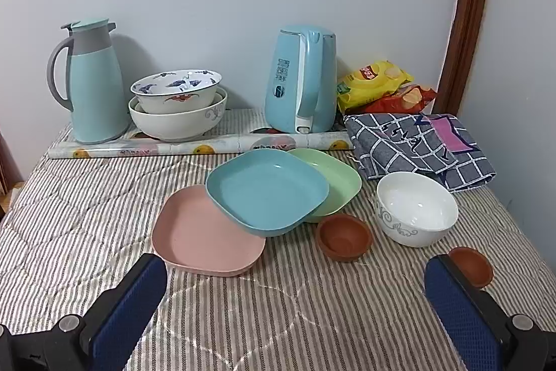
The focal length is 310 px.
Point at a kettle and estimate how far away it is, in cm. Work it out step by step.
Pixel: (301, 80)
Opposite edges: (298, 133), (303, 25)
Size in the image = √((303 - 298)² + (133 - 25)²) = 108 px
Physical size ≈ 19.8 cm
Depth = focal length · physical size / size in the image = 310 · 19.8 / 108 = 56.8 cm
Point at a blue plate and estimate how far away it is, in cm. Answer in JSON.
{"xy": [267, 192], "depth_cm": 41.6}
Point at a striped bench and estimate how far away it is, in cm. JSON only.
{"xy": [251, 361], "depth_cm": 26.1}
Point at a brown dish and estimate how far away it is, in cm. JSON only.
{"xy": [343, 237], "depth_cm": 39.9}
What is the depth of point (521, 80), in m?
0.535
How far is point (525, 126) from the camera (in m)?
0.544
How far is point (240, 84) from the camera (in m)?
0.676
